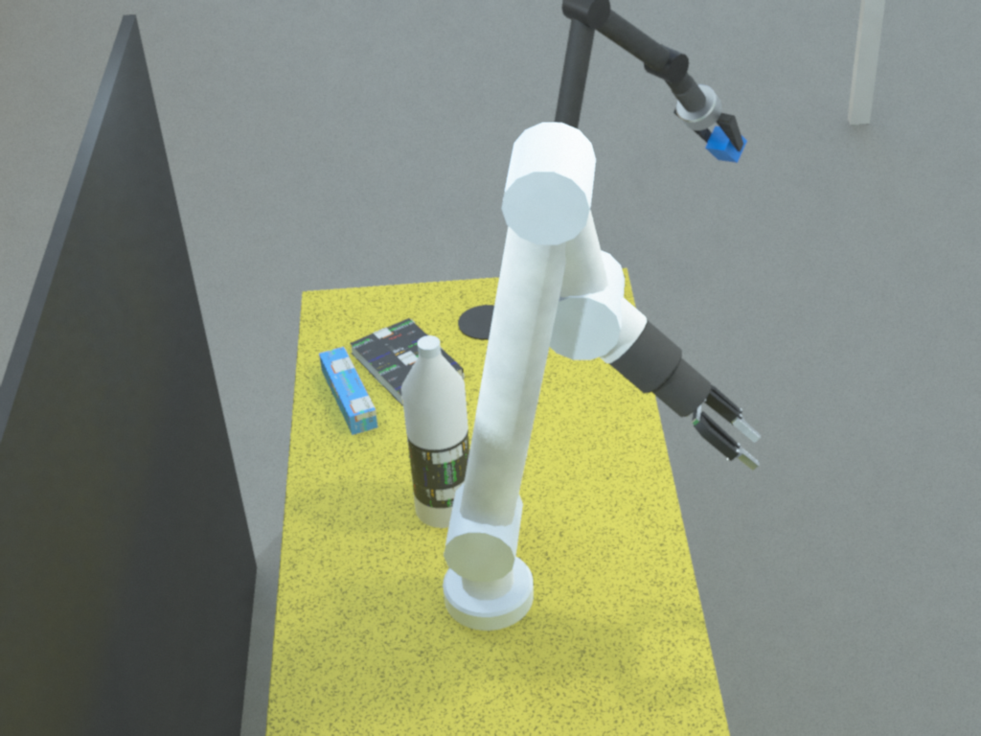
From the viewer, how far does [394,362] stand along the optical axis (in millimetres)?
2408

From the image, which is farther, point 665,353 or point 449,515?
point 449,515

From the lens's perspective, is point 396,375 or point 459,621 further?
point 396,375

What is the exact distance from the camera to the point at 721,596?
294.3cm

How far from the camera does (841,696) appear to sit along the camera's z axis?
273.5cm

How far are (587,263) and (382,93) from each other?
10.360 ft

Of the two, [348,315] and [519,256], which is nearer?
[519,256]

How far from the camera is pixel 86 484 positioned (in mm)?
1806

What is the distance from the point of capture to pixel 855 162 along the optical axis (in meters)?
4.21

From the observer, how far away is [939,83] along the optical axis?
4.54 metres

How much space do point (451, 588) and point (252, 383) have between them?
166.9cm

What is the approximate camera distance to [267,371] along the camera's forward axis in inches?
141.29

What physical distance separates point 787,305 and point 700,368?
345 mm

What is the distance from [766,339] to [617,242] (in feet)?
1.85

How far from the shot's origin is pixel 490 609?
196.2 centimetres

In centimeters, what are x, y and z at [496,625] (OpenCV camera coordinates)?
(0.8, 34.8, 196.8)

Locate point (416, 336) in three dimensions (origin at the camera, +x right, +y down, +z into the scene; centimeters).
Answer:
(-12.6, -5.3, 246.0)
